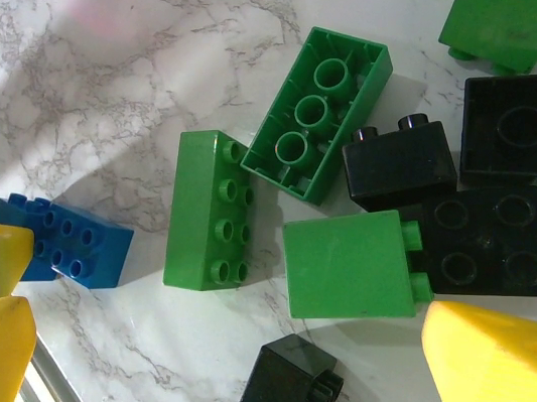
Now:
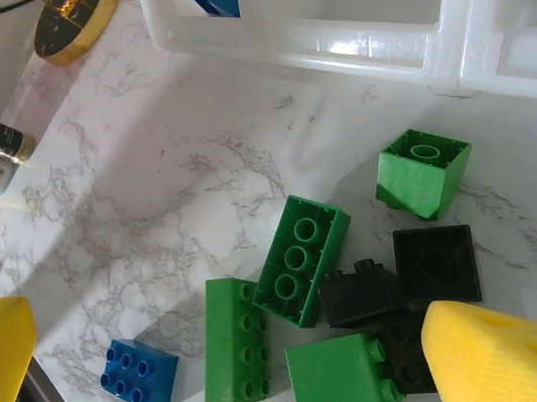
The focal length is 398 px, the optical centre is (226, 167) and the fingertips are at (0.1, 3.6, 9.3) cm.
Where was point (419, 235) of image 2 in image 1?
[508, 84]
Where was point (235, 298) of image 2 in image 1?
[219, 157]
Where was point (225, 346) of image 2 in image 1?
[198, 215]
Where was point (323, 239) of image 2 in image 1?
[355, 87]
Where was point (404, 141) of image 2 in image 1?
out of view
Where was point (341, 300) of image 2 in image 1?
[373, 165]
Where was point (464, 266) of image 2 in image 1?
out of view
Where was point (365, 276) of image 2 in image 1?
[413, 136]
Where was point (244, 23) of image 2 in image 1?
out of view
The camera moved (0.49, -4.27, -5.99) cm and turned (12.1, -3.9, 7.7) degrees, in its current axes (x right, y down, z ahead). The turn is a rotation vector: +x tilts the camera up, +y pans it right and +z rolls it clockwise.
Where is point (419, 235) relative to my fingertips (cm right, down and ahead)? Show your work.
In image 1: (508, 84)
Lens distortion: small
Without the rotation = (508, 84) rotated by (-12.1, 3.9, -7.7) degrees = (532, 128)
Disparity in x = 532 − 419 = 113 px
Pixels from centre = 532 − 226 = 306 px
Depth = (focal length × move right − pixels from centre × move ahead) ÷ disparity = (398 × 0.49 − 306 × (-5.99)) ÷ 113 = (195.02 − (-1832.94)) ÷ 113 = 2027.96 ÷ 113 = 17.9 cm
Right of the camera = (x − centre x) × depth ÷ focal length = (419 − 226) × 17.9 ÷ 398 = 8.7 cm
Down from the camera = (y − centre y) × depth ÷ focal length = (235 − 167) × 17.9 ÷ 398 = 3.1 cm
From the fingertips = (right, down, depth) − fingertips = (8.7, 3.1, 17.9) − (0.1, 3.6, 9.3) = (8.6, -0.5, 8.6) cm
Between the fingers? no
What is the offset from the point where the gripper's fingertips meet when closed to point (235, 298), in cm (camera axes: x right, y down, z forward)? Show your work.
In image 1: (219, 157)
Lens distortion: small
Without the rotation = (219, 157) rotated by (-12.1, 3.9, -7.7) degrees = (251, 241)
Disparity in y = 241 − 298 = -57 px
Pixels from centre = 241 − 167 = 74 px
Depth = (focal length × move down − pixels from centre × move ahead) ÷ disparity = (398 × (-4.27) − 74 × (-5.99)) ÷ (-57) = (-1699.46 − (-443.26)) ÷ (-57) = -1256.2 ÷ (-57) = 22.0 cm
Right of the camera = (x − centre x) × depth ÷ focal length = (235 − 226) × 22.0 ÷ 398 = 0.5 cm
Down from the camera = (y − centre y) × depth ÷ focal length = (298 − 167) × 22.0 ÷ 398 = 7.2 cm
From the fingertips = (right, down, depth) − fingertips = (0.5, 7.2, 22.0) − (0.1, 3.6, 9.3) = (0.4, 3.6, 12.7) cm
Between the fingers? no
